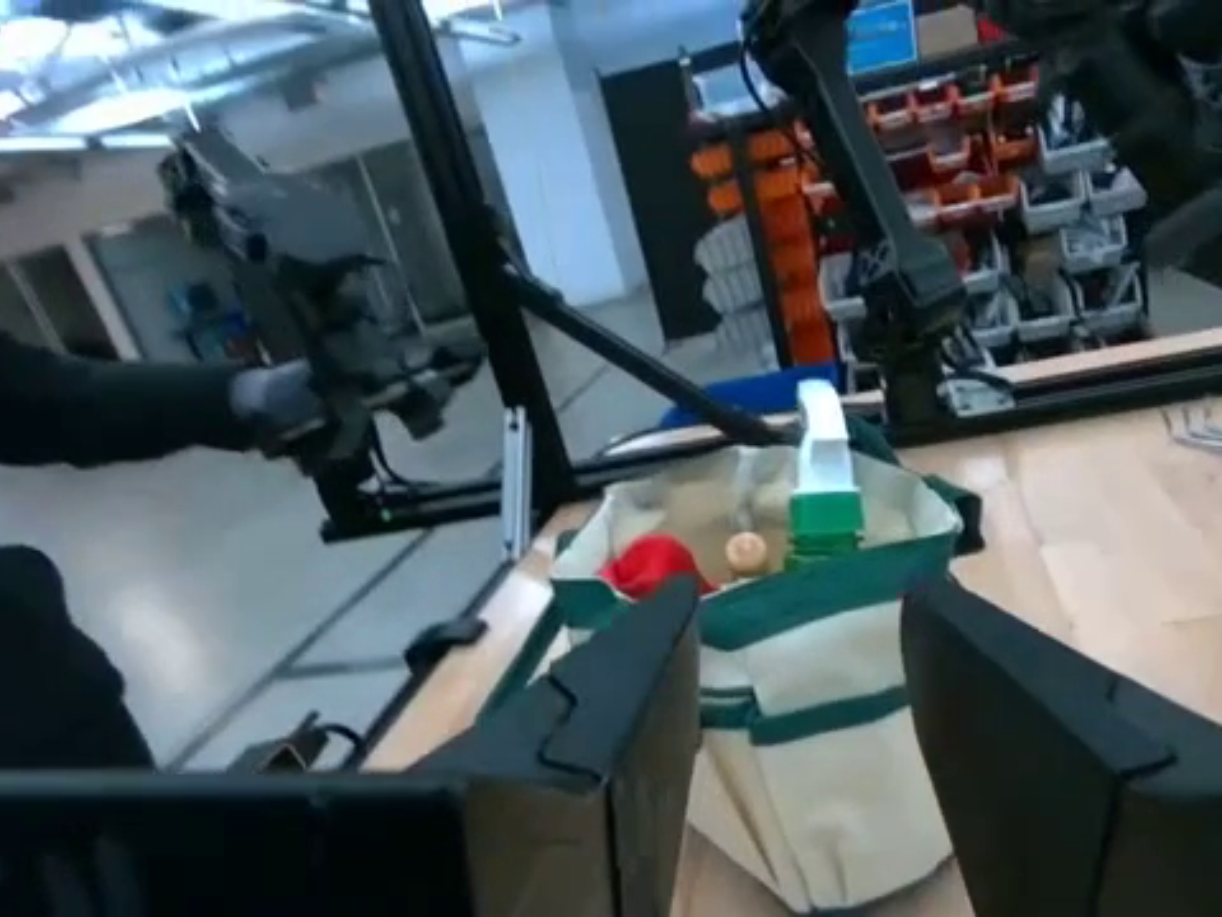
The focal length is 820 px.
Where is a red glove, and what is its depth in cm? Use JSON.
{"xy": [625, 571], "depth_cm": 34.0}
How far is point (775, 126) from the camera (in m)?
2.580
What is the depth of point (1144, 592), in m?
0.464
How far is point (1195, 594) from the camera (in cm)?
45.0
